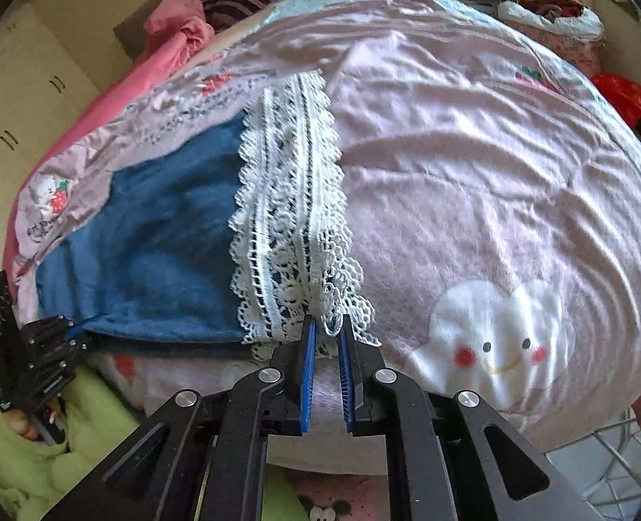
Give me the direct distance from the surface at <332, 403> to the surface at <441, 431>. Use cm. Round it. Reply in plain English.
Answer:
The direct distance between the surface at <332, 403> and the surface at <441, 431> works out to 8 cm.
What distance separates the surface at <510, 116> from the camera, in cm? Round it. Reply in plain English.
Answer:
Relative to the camera, the surface at <510, 116> sits at a depth of 14 cm.
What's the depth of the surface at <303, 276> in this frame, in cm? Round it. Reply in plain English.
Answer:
The distance between the lens and the surface at <303, 276> is 13 cm.
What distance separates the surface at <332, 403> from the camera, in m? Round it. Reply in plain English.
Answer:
Seen from the camera, the surface at <332, 403> lies at a depth of 0.13 m.
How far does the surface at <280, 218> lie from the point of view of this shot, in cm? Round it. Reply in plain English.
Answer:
Seen from the camera, the surface at <280, 218> lies at a depth of 14 cm.
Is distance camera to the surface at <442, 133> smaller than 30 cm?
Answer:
yes
